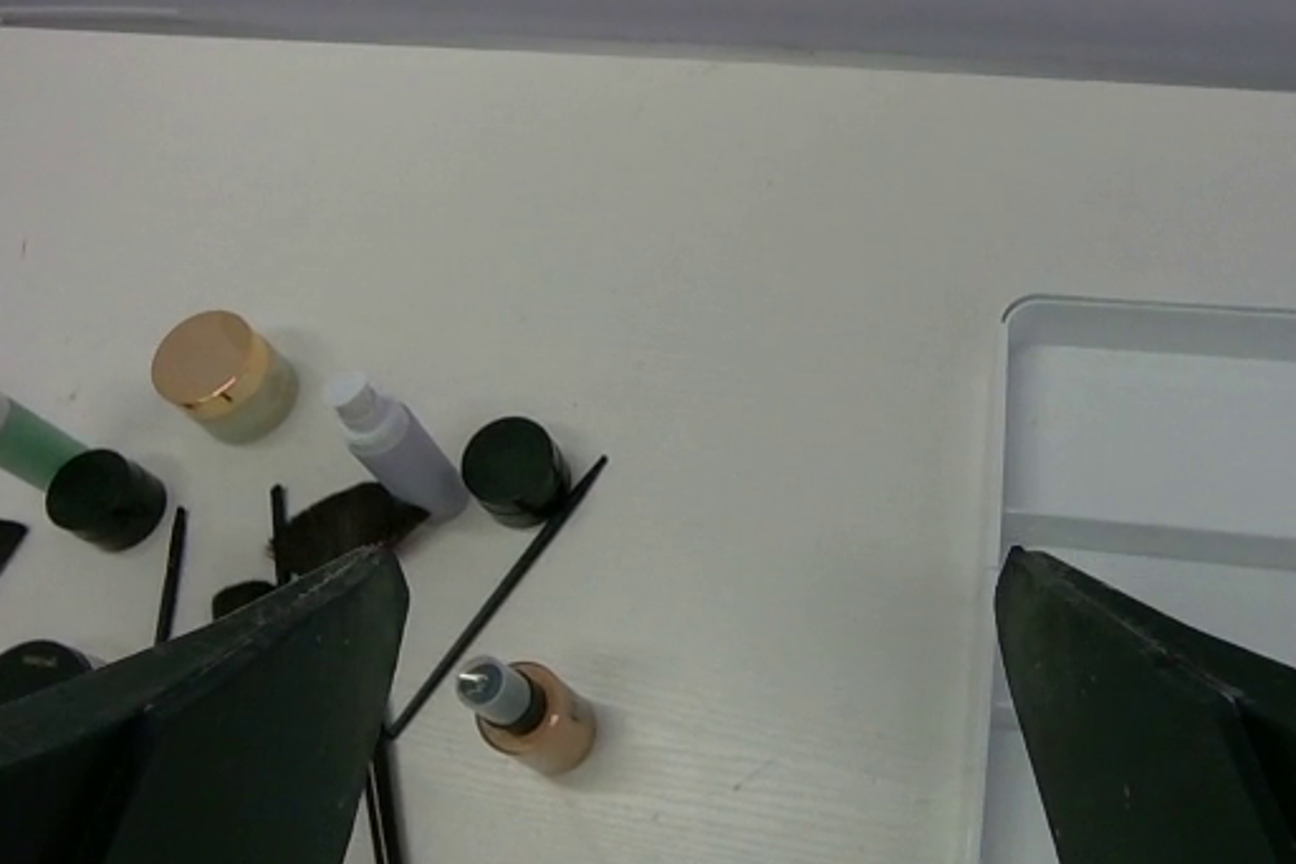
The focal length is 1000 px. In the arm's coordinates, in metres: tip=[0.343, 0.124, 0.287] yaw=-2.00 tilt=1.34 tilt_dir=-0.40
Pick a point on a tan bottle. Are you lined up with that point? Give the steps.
Tan bottle: pixel (529, 718)
Spot straight below the gripper: (812, 812)
Offset right in the picture: about -0.100 m
Offset up in the picture: about 0.027 m
Picture right, in the arm's axes = (cos(yaw), sin(yaw)) = (cos(-2.00), sin(-2.00)) = (-0.416, -0.909)
Picture up, in the arm's axes = (-sin(yaw), cos(yaw)) = (0.909, -0.416)
Move = offset right * picture right + offset up * picture up = -0.100 * (-0.416, -0.909) + 0.027 * (0.909, -0.416) = (0.066, 0.080) m
Target = tip + move = (0.343, 0.124) + (0.066, 0.080) = (0.409, 0.204) m
Length of the move = sqrt(0.066^2 + 0.080^2) = 0.104 m
Lined up (within 0.02 m)? 0.104 >= 0.02, so no
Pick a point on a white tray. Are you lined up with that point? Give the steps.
White tray: pixel (1259, 562)
Spot straight below the gripper: (812, 812)
Offset right in the picture: about 0.191 m
Offset up in the picture: about 0.093 m
Picture right, in the arm's axes = (cos(yaw), sin(yaw)) = (cos(-2.00), sin(-2.00)) = (-0.416, -0.909)
Picture up, in the arm's axes = (-sin(yaw), cos(yaw)) = (0.909, -0.416)
Move = offset right * picture right + offset up * picture up = 0.191 * (-0.416, -0.909) + 0.093 * (0.909, -0.416) = (0.005, -0.212) m
Target = tip + move = (0.343, 0.124) + (0.005, -0.212) = (0.348, -0.088) m
Length of the move = sqrt(0.005^2 + (-0.212)^2) = 0.212 m
Lined up (within 0.02 m)? 0.212 >= 0.02, so no
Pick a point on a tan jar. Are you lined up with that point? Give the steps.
Tan jar: pixel (218, 370)
Spot straight below the gripper: (812, 812)
Offset right in the picture: about -0.280 m
Offset up in the picture: about 0.206 m
Picture right, in the arm's axes = (cos(yaw), sin(yaw)) = (cos(-2.00), sin(-2.00)) = (-0.416, -0.909)
Picture up, in the arm's axes = (-sin(yaw), cos(yaw)) = (0.909, -0.416)
Move = offset right * picture right + offset up * picture up = -0.280 * (-0.416, -0.909) + 0.206 * (0.909, -0.416) = (0.304, 0.169) m
Target = tip + move = (0.343, 0.124) + (0.304, 0.169) = (0.647, 0.293) m
Length of the move = sqrt(0.304^2 + 0.169^2) = 0.348 m
Lined up (within 0.02 m)? 0.348 >= 0.02, so no
